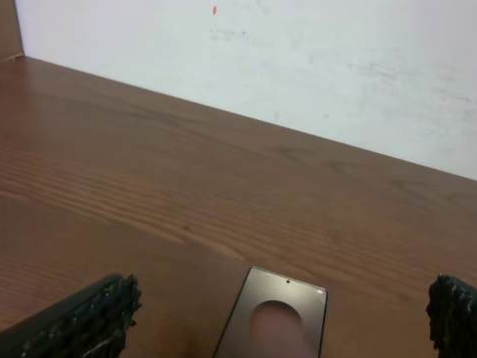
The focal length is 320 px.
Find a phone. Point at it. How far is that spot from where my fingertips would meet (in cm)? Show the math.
Where the fingertips would meet: at (280, 293), depth ≈ 9.5 cm
Phone: at (273, 329), depth ≈ 25.8 cm
Ahead = object depth - fingertip depth = 25.8 - 9.5 = 16.3 cm
Right of the fingertips ≈ -0.7 cm
Down from the fingertips ≈ 8.7 cm
Straight-line distance = sqrt(ahead^2 + right^2 + down^2) = sqrt(16.3^2 + (-0.7)^2 + 8.7^2) = 18.5 cm
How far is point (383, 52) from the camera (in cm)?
53.0
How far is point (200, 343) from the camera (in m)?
0.239
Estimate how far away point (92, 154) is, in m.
0.398
